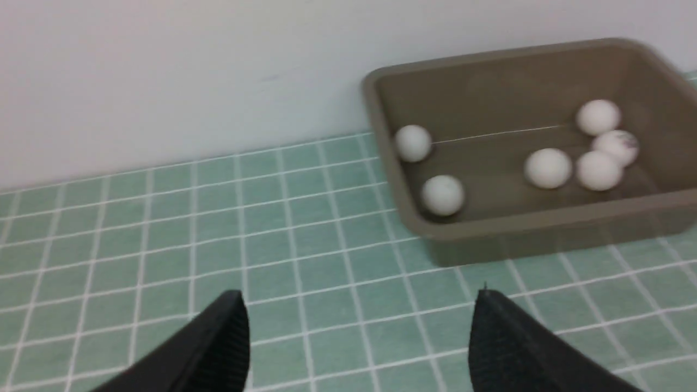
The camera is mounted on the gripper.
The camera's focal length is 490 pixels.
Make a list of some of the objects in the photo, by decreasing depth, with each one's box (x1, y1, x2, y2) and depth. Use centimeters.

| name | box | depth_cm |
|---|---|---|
| brown tray | [363, 39, 697, 265] | 54.9 |
| white ball | [576, 100, 621, 136] | 52.3 |
| white ball | [394, 125, 432, 162] | 51.8 |
| white ball | [592, 130, 639, 167] | 49.7 |
| white ball | [524, 148, 572, 189] | 49.1 |
| white ball | [576, 151, 623, 191] | 49.0 |
| white ball | [421, 175, 465, 216] | 47.3 |

